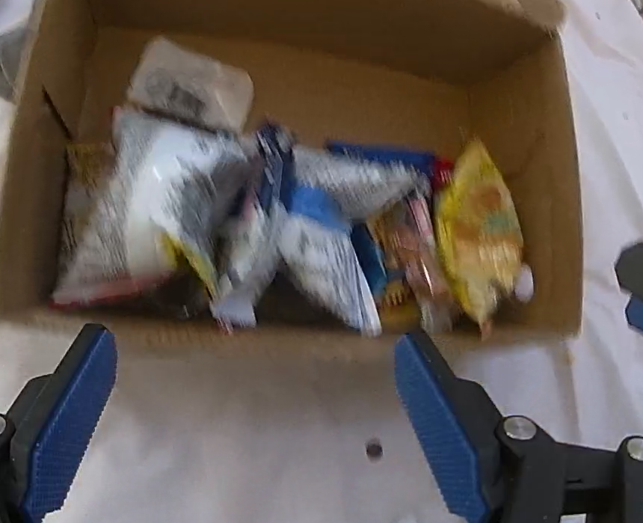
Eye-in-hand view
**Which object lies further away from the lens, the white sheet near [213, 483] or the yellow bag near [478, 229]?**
the yellow bag

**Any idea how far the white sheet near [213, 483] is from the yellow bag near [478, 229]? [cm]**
approx. 19.1 centimetres

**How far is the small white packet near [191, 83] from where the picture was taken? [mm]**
approx. 248 millimetres

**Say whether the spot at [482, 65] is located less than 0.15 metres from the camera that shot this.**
no

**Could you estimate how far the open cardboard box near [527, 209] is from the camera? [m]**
approx. 0.271 metres

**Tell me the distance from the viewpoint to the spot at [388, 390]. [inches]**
approx. 10.3 inches

